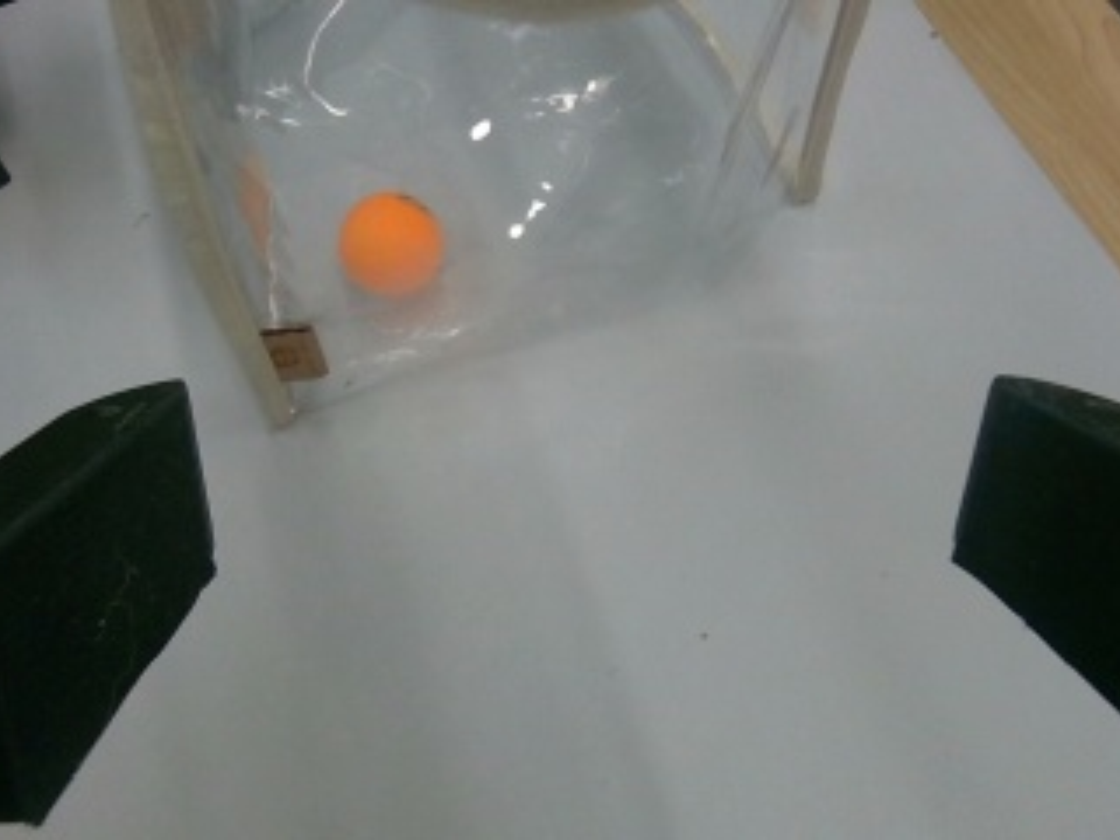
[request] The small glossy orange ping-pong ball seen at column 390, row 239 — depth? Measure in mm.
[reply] Around 306 millimeters.
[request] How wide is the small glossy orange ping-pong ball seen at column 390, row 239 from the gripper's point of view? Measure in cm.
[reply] My estimate is 4.2 centimeters.
